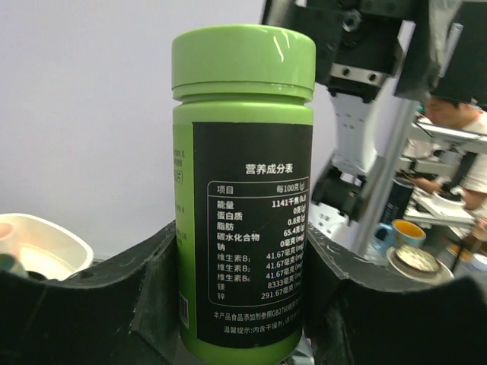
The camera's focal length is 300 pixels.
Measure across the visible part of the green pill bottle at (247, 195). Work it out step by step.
Real size ≈ 4.5 cm
Opposite edges: (175, 195), (309, 195)
Apparent size = 309 − 175 = 134 px
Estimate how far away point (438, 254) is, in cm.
123.6
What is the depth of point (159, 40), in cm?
59.0
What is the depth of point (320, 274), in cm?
9.5
